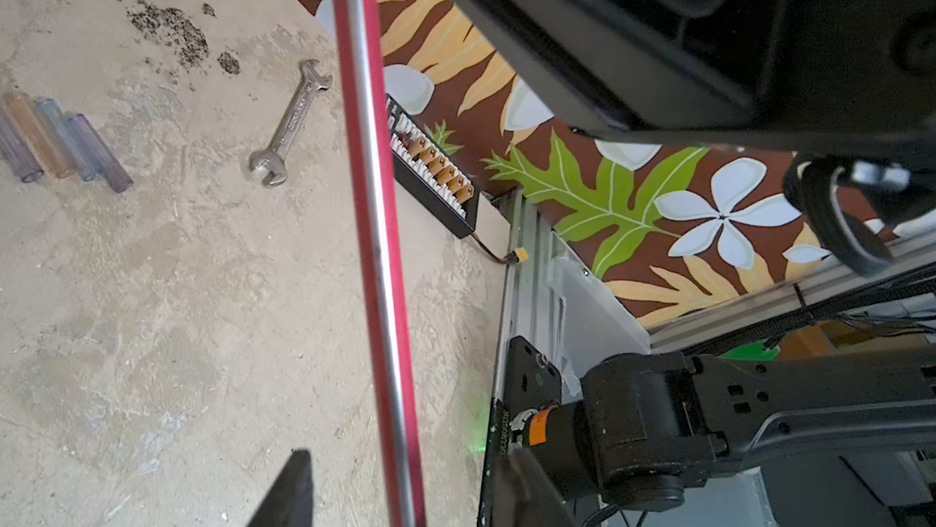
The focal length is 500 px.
To reach the wrench at [270, 160], the hand has to go left.
Only counting the approach direction, the wrench at [270, 160] is forward of the fingertip plane by 28.2 cm.
